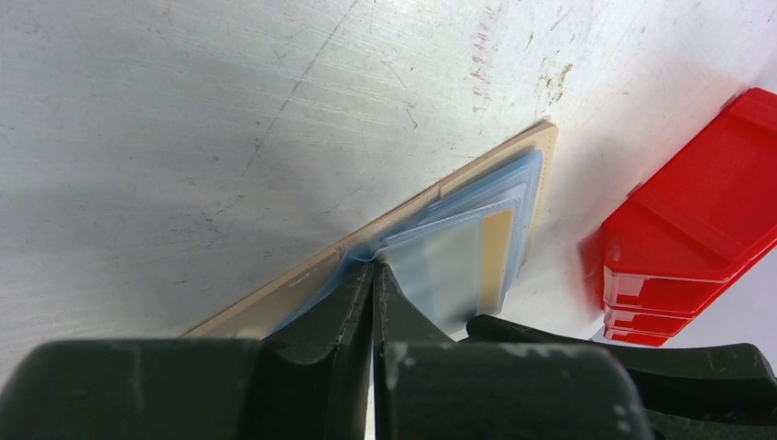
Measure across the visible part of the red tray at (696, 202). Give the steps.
Actual span ≈ 8.5 cm
Opposite edges: (654, 175), (745, 273)
Apparent span = √((745 - 654)² + (273 - 175)²) = 134 px
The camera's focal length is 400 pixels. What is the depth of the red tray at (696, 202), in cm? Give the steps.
Distance = focal length · actual span / apparent span = 400 · 8.5 / 134 = 25.4 cm
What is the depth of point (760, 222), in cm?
24.9
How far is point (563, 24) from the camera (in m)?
0.129
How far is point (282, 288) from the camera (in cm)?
13.2
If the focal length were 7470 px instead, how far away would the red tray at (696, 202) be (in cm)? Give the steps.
Distance = focal length · actual span / apparent span = 7470 · 8.5 / 134 = 473.8 cm
